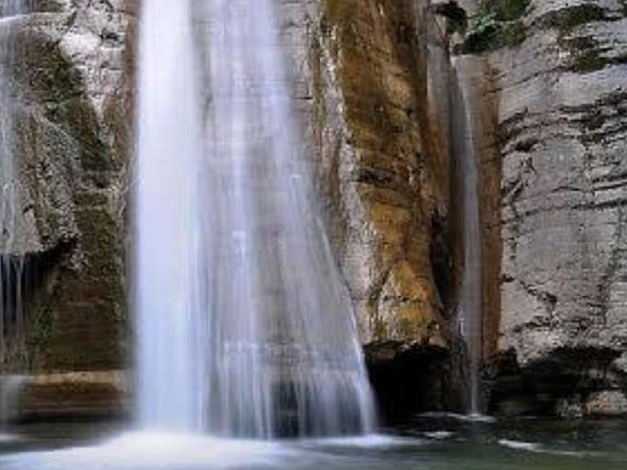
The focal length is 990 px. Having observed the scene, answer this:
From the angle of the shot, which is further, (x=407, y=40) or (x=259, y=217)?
(x=407, y=40)

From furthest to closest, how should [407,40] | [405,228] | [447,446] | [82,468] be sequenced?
1. [407,40]
2. [405,228]
3. [447,446]
4. [82,468]

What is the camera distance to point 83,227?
26.9 feet

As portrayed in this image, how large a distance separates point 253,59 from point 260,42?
245 millimetres

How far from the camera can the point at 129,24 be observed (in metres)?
9.52

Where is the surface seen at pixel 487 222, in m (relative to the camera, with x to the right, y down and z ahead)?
(1.81, -0.14, 10.61)

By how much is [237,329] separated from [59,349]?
4.78ft

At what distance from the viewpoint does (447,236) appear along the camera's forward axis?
33.7ft

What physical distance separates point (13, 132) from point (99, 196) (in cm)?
106

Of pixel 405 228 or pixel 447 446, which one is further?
pixel 405 228

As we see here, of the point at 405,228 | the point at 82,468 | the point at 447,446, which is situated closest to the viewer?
the point at 82,468

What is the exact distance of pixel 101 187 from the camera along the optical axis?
8351mm

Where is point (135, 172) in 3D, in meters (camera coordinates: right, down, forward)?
(-1.56, -0.55, 8.59)

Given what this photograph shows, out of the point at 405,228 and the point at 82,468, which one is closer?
the point at 82,468

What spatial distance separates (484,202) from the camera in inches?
421

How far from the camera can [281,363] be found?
7.93 meters

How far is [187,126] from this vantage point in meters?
9.15

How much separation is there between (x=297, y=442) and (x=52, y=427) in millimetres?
1993

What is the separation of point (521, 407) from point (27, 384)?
15.6 feet

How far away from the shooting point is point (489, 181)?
35.2ft

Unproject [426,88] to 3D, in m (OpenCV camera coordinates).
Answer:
(1.23, -1.61, 10.94)

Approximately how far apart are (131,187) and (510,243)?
160 inches

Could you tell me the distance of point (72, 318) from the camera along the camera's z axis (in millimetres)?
8002
